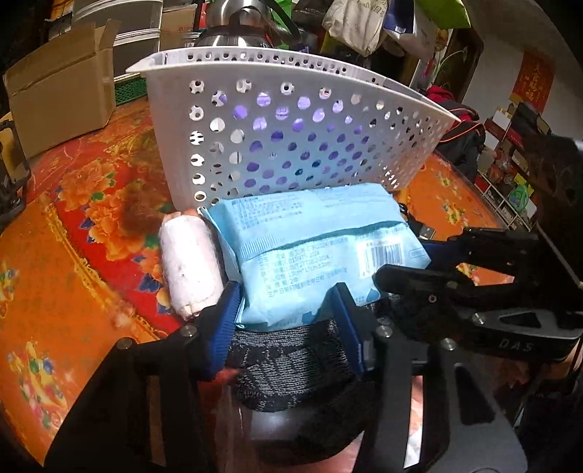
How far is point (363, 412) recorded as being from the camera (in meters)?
0.082

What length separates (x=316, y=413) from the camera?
8.2 cm

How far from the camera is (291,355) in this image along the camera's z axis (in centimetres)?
10.6

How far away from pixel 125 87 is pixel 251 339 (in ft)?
1.761

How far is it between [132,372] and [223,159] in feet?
0.385

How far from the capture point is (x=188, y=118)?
93 millimetres

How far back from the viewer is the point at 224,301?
9.7 cm

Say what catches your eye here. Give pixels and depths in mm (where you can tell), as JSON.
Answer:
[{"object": "light-blue soft pack", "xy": [310, 248], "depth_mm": 123}, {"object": "white perforated basket", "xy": [292, 145], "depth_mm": 132}, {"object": "pale pink rolled towel", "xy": [191, 264], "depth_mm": 118}, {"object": "cardboard box", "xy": [62, 94]}]

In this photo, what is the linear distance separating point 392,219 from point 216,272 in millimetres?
119

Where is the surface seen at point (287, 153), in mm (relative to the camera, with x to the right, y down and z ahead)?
(-2, -53, 136)

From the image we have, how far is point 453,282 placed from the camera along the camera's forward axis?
97mm

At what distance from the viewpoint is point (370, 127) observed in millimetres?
140

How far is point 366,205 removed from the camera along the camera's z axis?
151mm

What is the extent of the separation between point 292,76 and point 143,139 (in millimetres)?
258

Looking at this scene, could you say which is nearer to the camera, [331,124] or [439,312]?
[439,312]

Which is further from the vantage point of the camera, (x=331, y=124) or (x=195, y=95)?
(x=331, y=124)

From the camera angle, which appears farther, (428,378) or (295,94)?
(295,94)

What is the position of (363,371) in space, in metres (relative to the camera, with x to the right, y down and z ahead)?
(0.025, 0.047, 0.065)
